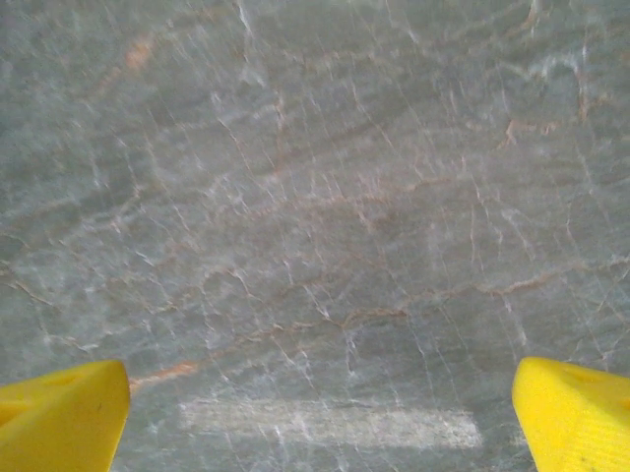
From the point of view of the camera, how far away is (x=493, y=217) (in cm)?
17.3

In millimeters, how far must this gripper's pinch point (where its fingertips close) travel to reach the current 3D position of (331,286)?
93

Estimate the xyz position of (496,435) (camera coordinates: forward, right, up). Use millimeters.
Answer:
(172, 80, -91)

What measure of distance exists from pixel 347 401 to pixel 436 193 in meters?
0.107

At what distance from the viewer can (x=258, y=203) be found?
0.192m

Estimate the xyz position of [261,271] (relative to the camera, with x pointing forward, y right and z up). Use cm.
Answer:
(19.2, -2.9, -1.9)

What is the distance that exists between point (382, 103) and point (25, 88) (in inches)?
7.93

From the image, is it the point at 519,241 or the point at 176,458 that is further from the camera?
the point at 176,458

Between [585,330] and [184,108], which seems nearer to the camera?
[585,330]

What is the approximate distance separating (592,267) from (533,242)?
26 mm

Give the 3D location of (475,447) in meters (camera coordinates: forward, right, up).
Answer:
(0.174, 0.071, -0.098)

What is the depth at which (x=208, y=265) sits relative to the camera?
19.7 cm

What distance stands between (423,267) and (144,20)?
0.194 meters

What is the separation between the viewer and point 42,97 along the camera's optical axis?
215 millimetres

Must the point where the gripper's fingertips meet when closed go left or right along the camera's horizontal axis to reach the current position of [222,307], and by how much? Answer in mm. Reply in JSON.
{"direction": "left", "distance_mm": 49}

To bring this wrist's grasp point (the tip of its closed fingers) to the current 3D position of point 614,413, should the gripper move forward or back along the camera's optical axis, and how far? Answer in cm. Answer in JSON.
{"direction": "back", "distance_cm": 2.8}

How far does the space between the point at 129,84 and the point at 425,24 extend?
15.5 cm

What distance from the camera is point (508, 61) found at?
0.564 feet

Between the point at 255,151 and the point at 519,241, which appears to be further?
the point at 255,151

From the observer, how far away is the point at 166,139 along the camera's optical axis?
0.660 ft

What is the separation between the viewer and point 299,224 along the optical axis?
18.8 centimetres

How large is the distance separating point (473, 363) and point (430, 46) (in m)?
0.147

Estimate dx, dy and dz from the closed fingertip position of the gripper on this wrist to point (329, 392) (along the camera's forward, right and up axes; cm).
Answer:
(9.2, 0.5, -4.2)

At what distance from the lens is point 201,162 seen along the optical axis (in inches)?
7.78

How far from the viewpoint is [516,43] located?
0.171 meters
